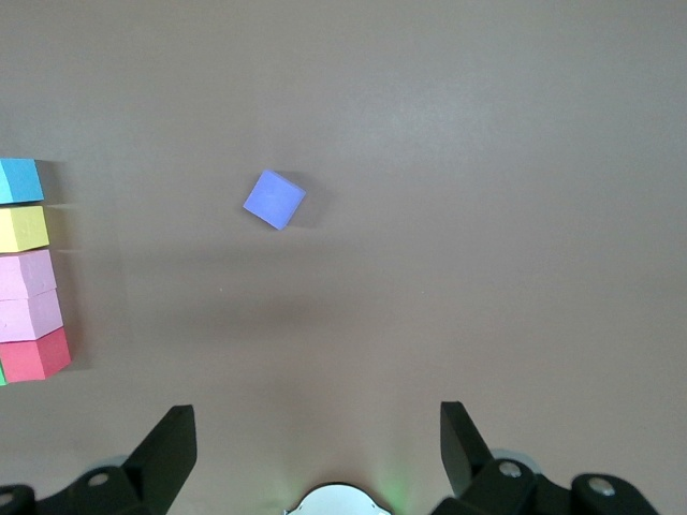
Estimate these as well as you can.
In the camera's frame, moving the yellow block at (23, 224) to where the blue block at (275, 197) is takes 359 millimetres right, 34 millimetres up and 21 millimetres back.
To be horizontally centred in the photo, the pink block at (27, 319) would need to move right.
The pink block at (27, 319) is the target; the vertical direction the yellow block at (23, 224) needs to travel in the image is down.
